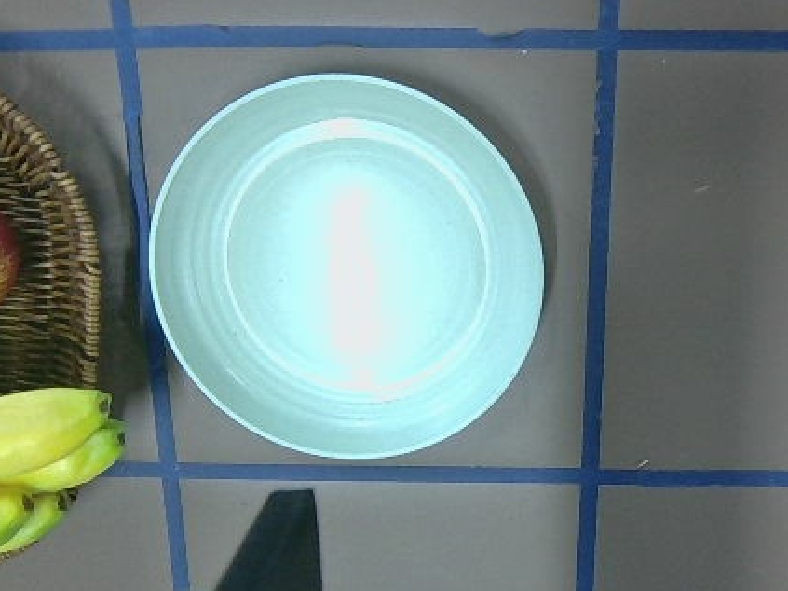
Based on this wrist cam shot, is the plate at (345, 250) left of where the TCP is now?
yep
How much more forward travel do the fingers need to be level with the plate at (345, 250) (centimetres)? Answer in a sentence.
The plate at (345, 250) lies ahead of the gripper tips, along the gripper axis, by 29.6 cm.
